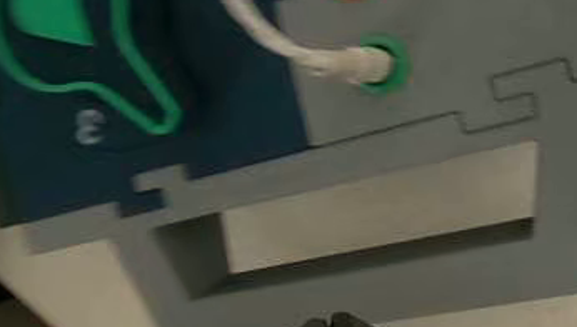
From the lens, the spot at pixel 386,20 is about 16.3 centimeters away.
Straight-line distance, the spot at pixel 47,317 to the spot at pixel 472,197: 20.3 centimeters.
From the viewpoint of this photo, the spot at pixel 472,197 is 25.0 centimeters away.
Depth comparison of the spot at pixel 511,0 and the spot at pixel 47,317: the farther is the spot at pixel 47,317.
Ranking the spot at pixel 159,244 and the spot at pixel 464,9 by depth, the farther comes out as the spot at pixel 159,244.
